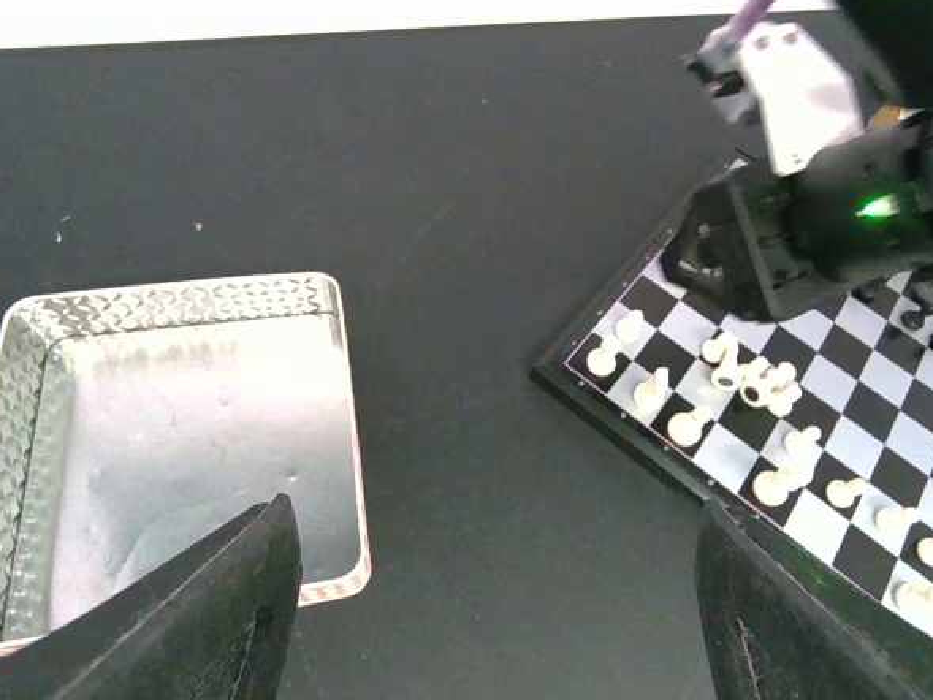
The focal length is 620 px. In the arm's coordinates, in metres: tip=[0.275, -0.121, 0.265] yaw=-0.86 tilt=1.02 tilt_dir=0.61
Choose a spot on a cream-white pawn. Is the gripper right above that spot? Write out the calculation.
Cream-white pawn: at (601, 360)
Going straight down, the gripper lands at: (422, 658)
Error right in the image ≈ 0.098 m
Error up in the image ≈ 0.165 m
Image right, in the arm's axes = (cos(yaw), sin(yaw)) = (cos(-0.86), sin(-0.86)) = (0.652, -0.758)
Image up, in the arm's axes = (-sin(yaw), cos(yaw)) = (0.758, 0.652)
Move = error right × image right + error up × image up = 0.098 × (0.652, -0.758) + 0.165 × (0.758, 0.652) = (0.189, 0.033) m
Goal = tip + move = (0.275, -0.121) + (0.189, 0.033) = (0.464, -0.088) m
Length of the move = √(0.189² + 0.033²) = 0.192 m
Lined up (within 0.02 m)? 0.192 ≥ 0.02, so no
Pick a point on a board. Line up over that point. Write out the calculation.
Board: at (908, 415)
Going straight down, the gripper lands at: (422, 658)
Error right in the image ≈ 0.308 m
Error up in the image ≈ 0.145 m
Image right, in the arm's axes = (cos(yaw), sin(yaw)) = (cos(-0.86), sin(-0.86)) = (0.652, -0.758)
Image up, in the arm's axes = (-sin(yaw), cos(yaw)) = (0.758, 0.652)
Move = error right × image right + error up × image up = 0.308 × (0.652, -0.758) + 0.145 × (0.758, 0.652) = (0.311, -0.139) m
Goal = tip + move = (0.275, -0.121) + (0.311, -0.139) = (0.586, -0.260) m
Length of the move = √(0.311² + (-0.139)²) = 0.341 m
Already lined up (within 0.02 m)? 0.341 ≥ 0.02, so no
